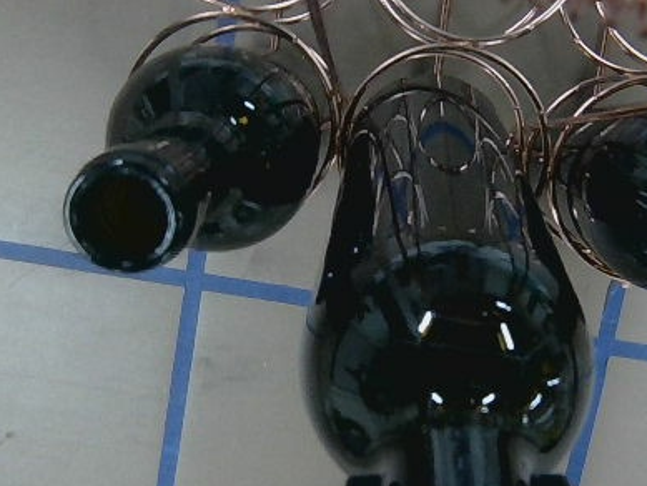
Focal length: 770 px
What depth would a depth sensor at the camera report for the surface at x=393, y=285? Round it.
The camera is separated from the surface at x=393, y=285 by 0.17 m.
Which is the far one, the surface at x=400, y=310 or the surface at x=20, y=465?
In this photo, of the surface at x=400, y=310 and the surface at x=20, y=465, the more distant one is the surface at x=20, y=465.
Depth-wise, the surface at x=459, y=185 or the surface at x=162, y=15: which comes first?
In the comparison between the surface at x=459, y=185 and the surface at x=162, y=15, the closer to the camera is the surface at x=459, y=185.
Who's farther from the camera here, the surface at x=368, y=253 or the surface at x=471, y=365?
Comparing how far the surface at x=368, y=253 and the surface at x=471, y=365 are from the camera, the farther is the surface at x=368, y=253.
